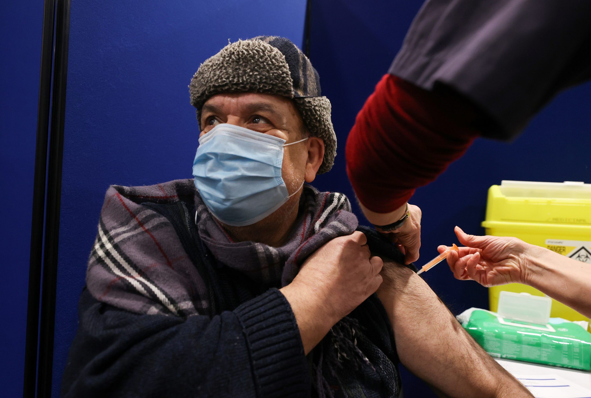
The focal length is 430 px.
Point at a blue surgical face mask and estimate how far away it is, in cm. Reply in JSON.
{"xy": [241, 174], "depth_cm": 64.1}
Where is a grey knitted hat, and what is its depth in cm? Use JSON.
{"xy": [269, 78], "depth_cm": 67.6}
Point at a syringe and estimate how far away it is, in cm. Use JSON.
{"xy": [438, 259], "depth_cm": 73.3}
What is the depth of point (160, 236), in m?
0.582
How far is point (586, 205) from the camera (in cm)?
95.1
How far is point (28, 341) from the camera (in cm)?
65.1
